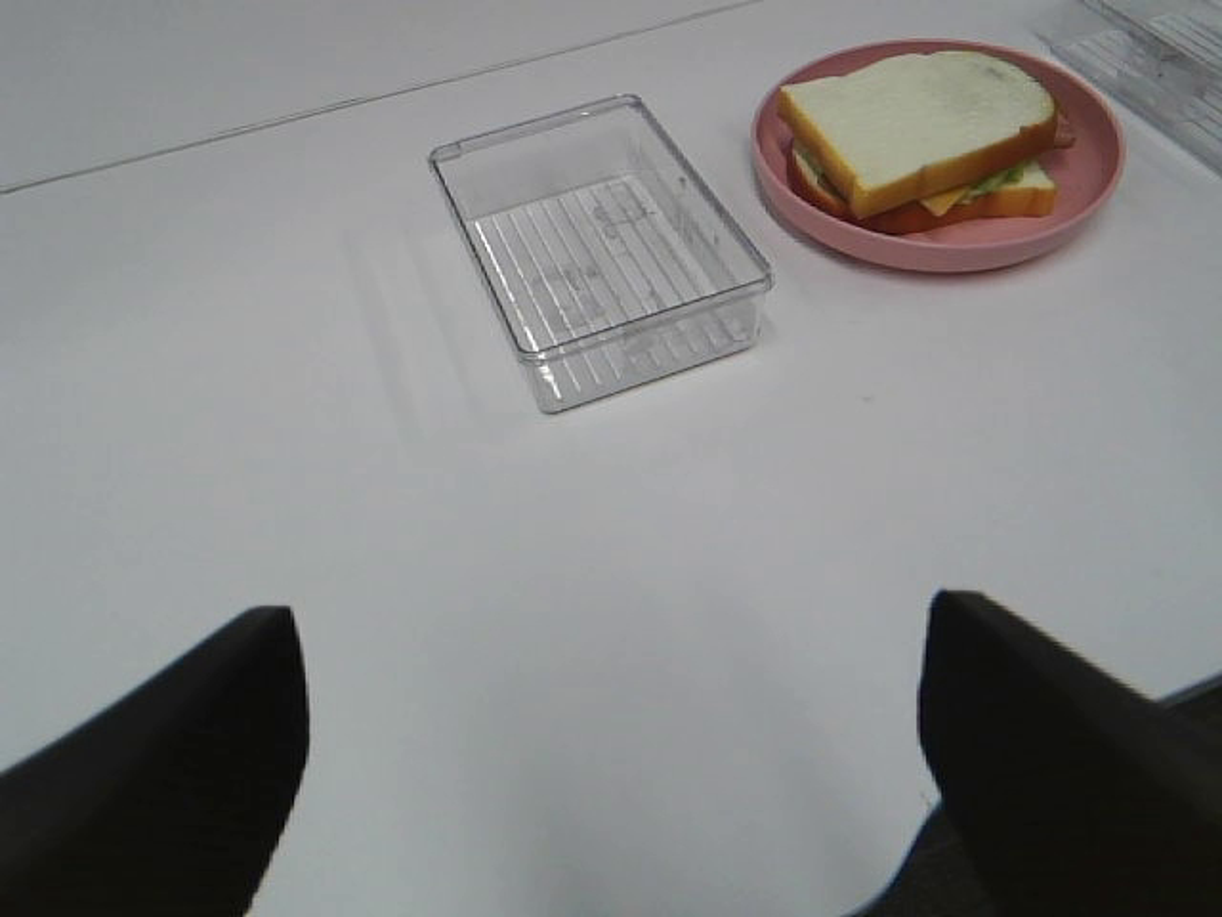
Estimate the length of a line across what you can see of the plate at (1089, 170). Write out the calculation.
True span ≈ 20.5 cm
Edge pixels: (753, 156), (1123, 156)
Apparent span = 1123 − 753 = 370 px
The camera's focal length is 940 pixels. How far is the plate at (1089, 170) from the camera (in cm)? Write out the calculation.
Distance from the camera = focal length × true span / apparent span = 940 × 20.5 / 370 = 52.1 cm
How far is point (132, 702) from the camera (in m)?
0.092
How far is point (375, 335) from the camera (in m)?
0.525
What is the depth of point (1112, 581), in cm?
39.3
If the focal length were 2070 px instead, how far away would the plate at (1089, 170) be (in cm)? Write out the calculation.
Distance from the camera = focal length × true span / apparent span = 2070 × 20.5 / 370 = 114.7 cm
